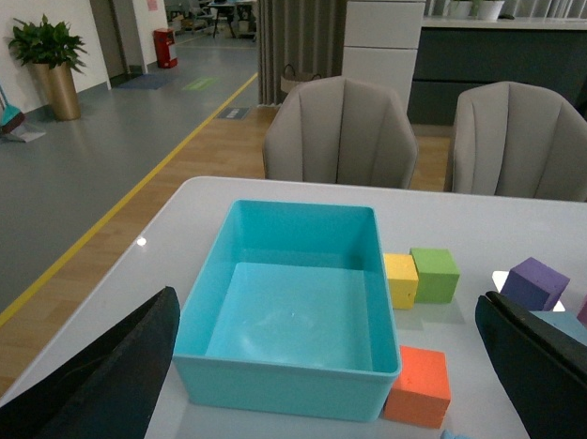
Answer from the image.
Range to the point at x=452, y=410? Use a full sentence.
From the lens, the point at x=452, y=410 is about 432 mm away.
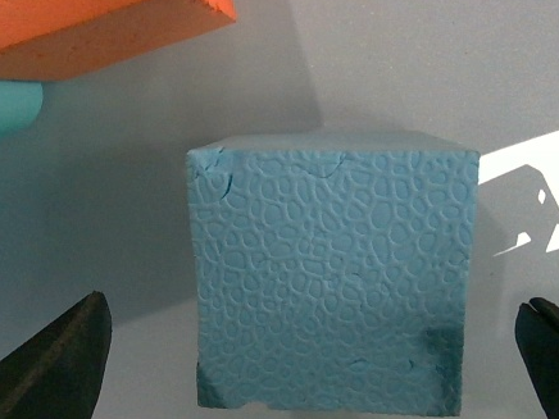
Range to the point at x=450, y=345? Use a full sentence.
From the lens, the point at x=450, y=345 is about 106 mm away.
